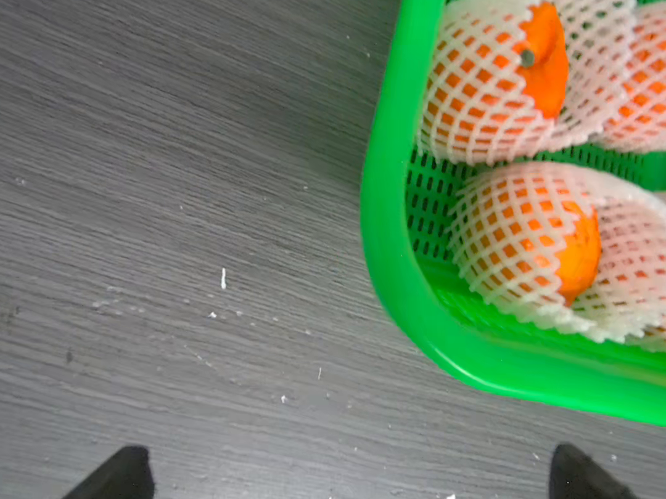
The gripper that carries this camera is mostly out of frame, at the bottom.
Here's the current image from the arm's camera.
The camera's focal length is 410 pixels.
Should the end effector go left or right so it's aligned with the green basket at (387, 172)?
Right.

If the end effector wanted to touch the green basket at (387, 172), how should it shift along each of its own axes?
Right: 0.6 inches, up: 1.8 inches and forward: 2.6 inches.

